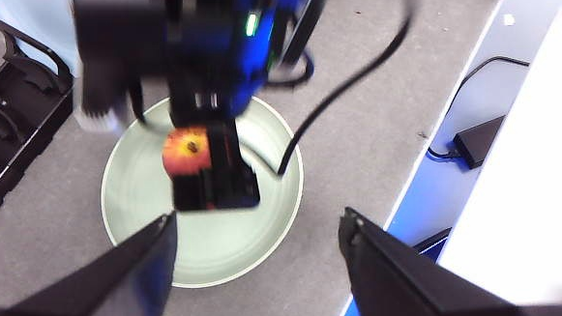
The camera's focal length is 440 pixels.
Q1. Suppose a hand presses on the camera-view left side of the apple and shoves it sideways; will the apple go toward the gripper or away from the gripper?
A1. toward the gripper

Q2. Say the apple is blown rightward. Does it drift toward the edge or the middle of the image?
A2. the middle

